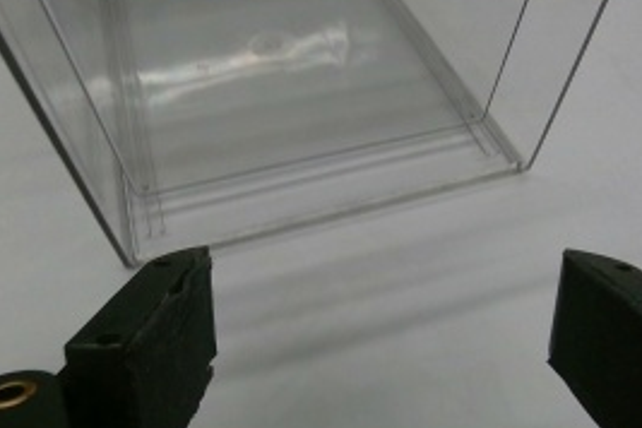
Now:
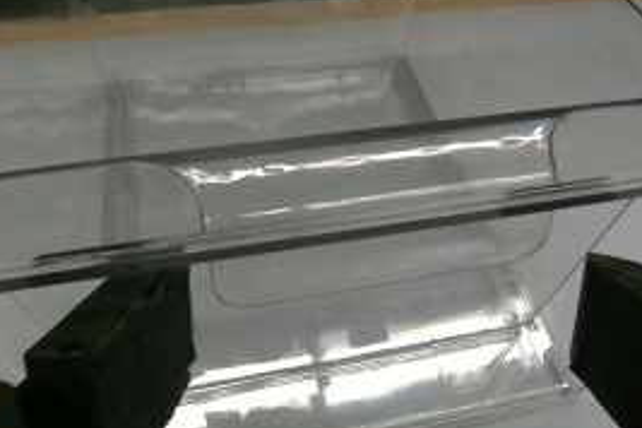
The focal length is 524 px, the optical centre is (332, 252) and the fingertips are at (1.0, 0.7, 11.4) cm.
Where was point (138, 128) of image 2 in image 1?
[128, 5]
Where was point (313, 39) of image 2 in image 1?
out of view
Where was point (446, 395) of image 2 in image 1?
[416, 176]
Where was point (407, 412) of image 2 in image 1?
[386, 189]
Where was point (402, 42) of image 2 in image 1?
out of view
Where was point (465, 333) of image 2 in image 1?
[425, 130]
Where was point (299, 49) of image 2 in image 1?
out of view
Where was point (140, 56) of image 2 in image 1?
out of view
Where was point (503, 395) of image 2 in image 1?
[466, 174]
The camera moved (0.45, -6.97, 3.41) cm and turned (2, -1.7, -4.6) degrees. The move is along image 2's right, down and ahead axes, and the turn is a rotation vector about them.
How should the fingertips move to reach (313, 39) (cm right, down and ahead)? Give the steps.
Match in image 1: out of view, so can't triangulate
Estimated depth ≈ 27.7 cm
Right of the camera = (x - centre x) × depth / focal length = (313 - 332) × 27.7 / 524 = -1.0 cm
Down from the camera = (y - centre y) × depth / focal length = (39 - 252) × 27.7 / 524 = -11.3 cm
Offset = (right, down, depth) - fingertips = (-1.0, -11.3, 27.7) - (1.0, 0.7, 11.4) = (-2.0, -12.0, 16.3) cm
Between the fingers? no
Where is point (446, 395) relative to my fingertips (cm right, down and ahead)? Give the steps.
Match in image 1: (416, 176)
Lens distortion: small
Corrected for the turn = (416, 176) rotated by (-2, 1.7, 4.6) degrees = (437, 202)
Parallax in y = 202 - 395 = -193 px
Pixels from centre = 202 - 252 = -50 px
Depth = (focal length × move down - pixels from centre × move ahead) / parallax = (524 × (-6.97) - (-50) × 3.41) / (-193) = (-3652.28 - (-170.5)) / (-193) = -3481.78 / (-193) = 18.0 cm
Right of the camera = (x - centre x) × depth / focal length = (446 - 332) × 18.0 / 524 = 3.9 cm
Down from the camera = (y - centre y) × depth / focal length = (395 - 252) × 18.0 / 524 = 4.9 cm
Offset = (right, down, depth) - fingertips = (3.9, 4.9, 18.0) - (1.0, 0.7, 11.4) = (2.9, 4.2, 6.6) cm
Between the fingers? no
